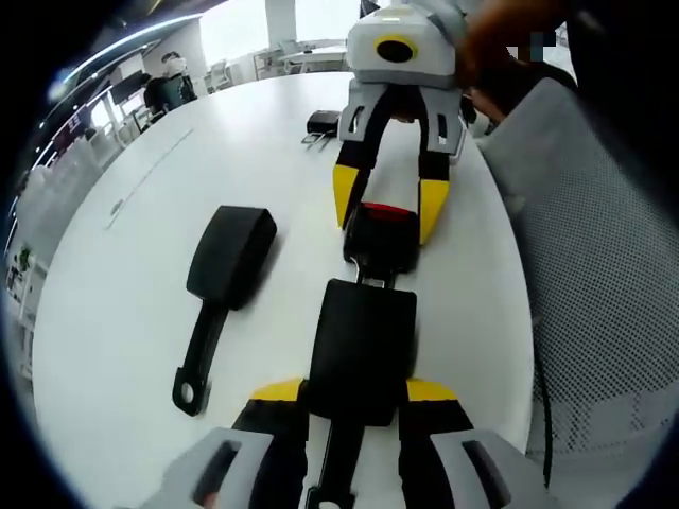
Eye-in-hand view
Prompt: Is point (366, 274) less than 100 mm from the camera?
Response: no

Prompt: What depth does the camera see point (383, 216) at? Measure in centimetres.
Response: 15.2 cm

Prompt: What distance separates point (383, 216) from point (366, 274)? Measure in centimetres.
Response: 4.1 cm

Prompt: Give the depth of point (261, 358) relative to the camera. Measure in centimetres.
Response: 12.9 cm

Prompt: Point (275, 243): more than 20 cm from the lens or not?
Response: no

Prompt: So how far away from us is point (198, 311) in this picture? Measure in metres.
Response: 0.144 m

